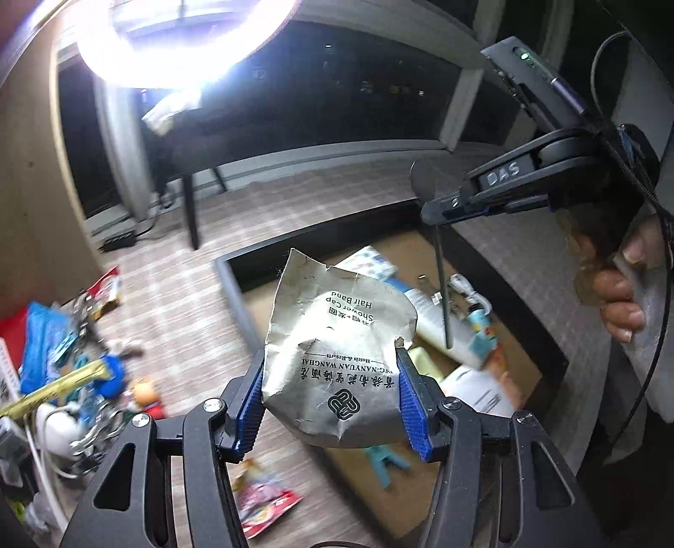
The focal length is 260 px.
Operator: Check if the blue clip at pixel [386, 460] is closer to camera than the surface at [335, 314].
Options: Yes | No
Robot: No
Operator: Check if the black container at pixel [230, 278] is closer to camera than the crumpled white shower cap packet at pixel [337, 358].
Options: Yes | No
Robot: No
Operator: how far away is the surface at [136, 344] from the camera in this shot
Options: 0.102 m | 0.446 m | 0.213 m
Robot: 0.213 m
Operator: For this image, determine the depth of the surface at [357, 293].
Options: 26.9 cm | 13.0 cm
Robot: 13.0 cm
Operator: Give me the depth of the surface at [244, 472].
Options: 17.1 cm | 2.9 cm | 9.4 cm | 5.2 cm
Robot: 17.1 cm
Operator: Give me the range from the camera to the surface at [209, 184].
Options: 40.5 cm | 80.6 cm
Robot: 40.5 cm
